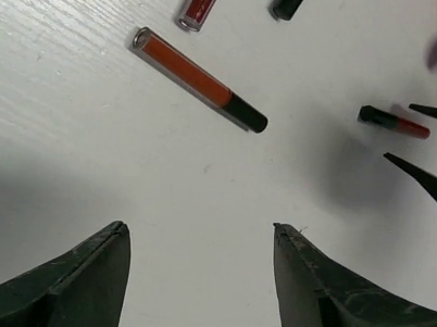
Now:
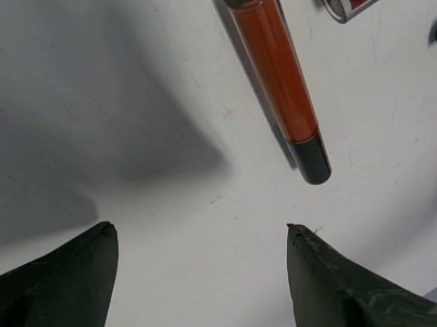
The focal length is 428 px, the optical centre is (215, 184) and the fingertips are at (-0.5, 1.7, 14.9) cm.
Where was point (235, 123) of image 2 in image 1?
[184, 112]
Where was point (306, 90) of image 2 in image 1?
[205, 73]
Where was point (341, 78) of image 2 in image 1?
[232, 61]
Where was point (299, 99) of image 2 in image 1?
[204, 78]
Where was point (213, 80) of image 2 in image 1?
[155, 90]
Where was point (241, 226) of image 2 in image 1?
[240, 186]
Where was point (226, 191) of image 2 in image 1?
[211, 160]
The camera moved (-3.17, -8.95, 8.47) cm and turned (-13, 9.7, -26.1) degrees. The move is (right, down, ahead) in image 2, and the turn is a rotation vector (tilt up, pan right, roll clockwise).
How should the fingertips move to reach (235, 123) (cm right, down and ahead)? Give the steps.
Same point in image 1: (184, 112)
Lens distortion: small
Without the rotation = (184, 112) rotated by (13, -9.7, 26.1) degrees = (169, -17)
Disparity in y = -17 - 123 = -140 px
Pixels from centre = -17 - 184 = -201 px
Depth = (focal length * move down - pixels from centre * move ahead) / disparity = (428 * (-8.95) - (-201) * 8.47) / (-140) = (-3830.6 - (-1702.47)) / (-140) = -2128.13 / (-140) = 15.2 cm
Right of the camera = (x - centre x) * depth / focal length = (235 - 215) * 15.2 / 428 = 0.7 cm
Down from the camera = (y - centre y) * depth / focal length = (123 - 184) * 15.2 / 428 = -2.2 cm
Offset = (right, down, depth) - fingertips = (0.7, -2.2, 15.2) - (-0.5, 1.7, 14.9) = (1.2, -3.9, 0.3) cm
Is that point where the fingertips would close? no
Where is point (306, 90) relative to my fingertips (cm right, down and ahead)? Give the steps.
Same point in image 1: (205, 73)
Lens distortion: small
Without the rotation = (205, 73) rotated by (13, -9.7, 26.1) degrees = (208, -47)
Disparity in y = -47 - 90 = -137 px
Pixels from centre = -47 - 184 = -231 px
Depth = (focal length * move down - pixels from centre * move ahead) / disparity = (428 * (-8.95) - (-231) * 8.47) / (-137) = (-3830.6 - (-1956.57)) / (-137) = -1874.03 / (-137) = 13.7 cm
Right of the camera = (x - centre x) * depth / focal length = (306 - 215) * 13.7 / 428 = 2.9 cm
Down from the camera = (y - centre y) * depth / focal length = (90 - 184) * 13.7 / 428 = -3.0 cm
Offset = (right, down, depth) - fingertips = (2.9, -3.0, 13.7) - (-0.5, 1.7, 14.9) = (3.4, -4.7, -1.2) cm
Is that point where the fingertips would close? no
